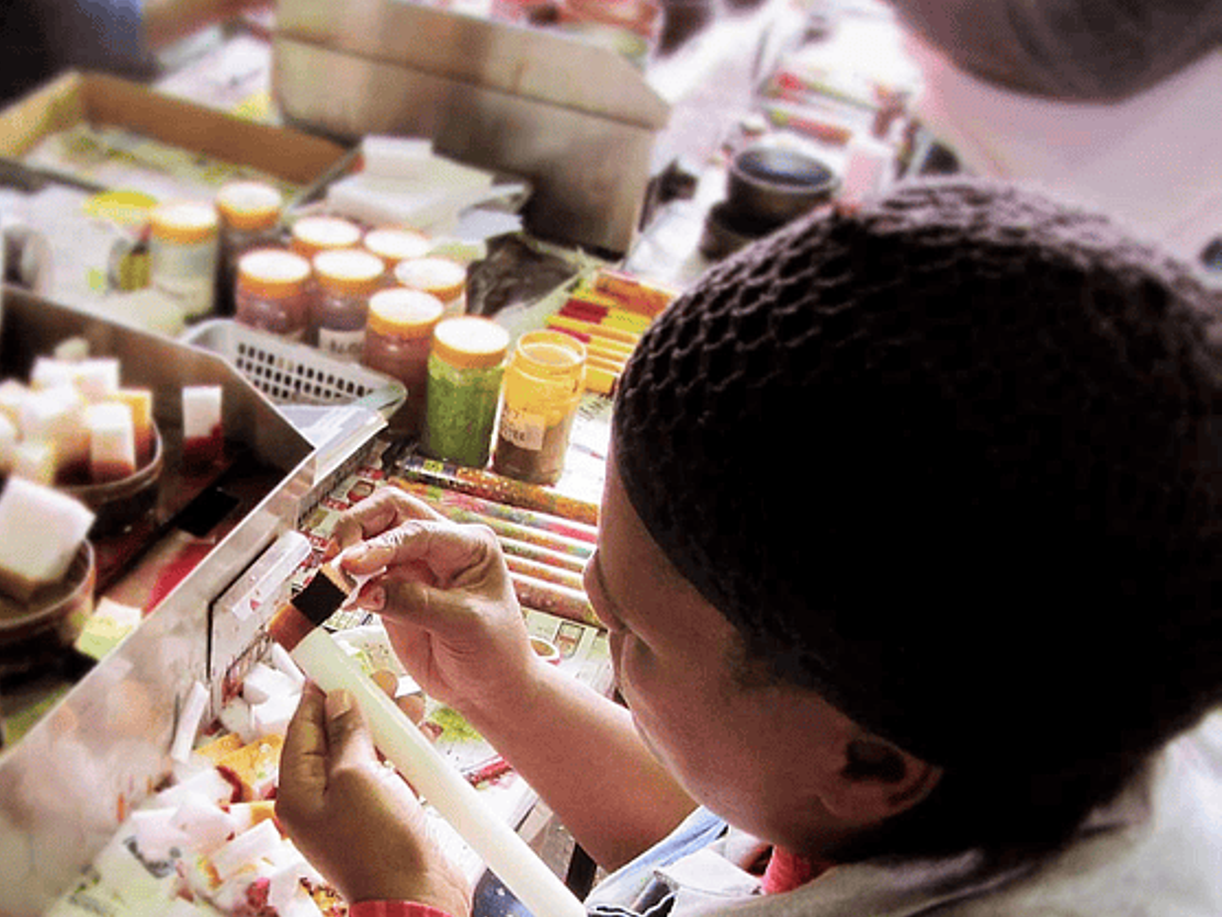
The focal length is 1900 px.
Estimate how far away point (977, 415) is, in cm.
85.8
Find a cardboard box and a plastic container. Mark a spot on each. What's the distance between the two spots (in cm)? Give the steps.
Cardboard box: at (143, 121), depth ≈ 218.7 cm
Plastic container: at (295, 369), depth ≈ 159.1 cm
Difference across the image ≈ 46.0 cm
Depth difference = 218.7 - 159.1 = 59.6 cm
Total distance = √(difference across the image² + depth difference²) = √(46.0² + 59.6²) = 75.3 cm
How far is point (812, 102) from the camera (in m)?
2.749
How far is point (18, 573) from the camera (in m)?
1.042
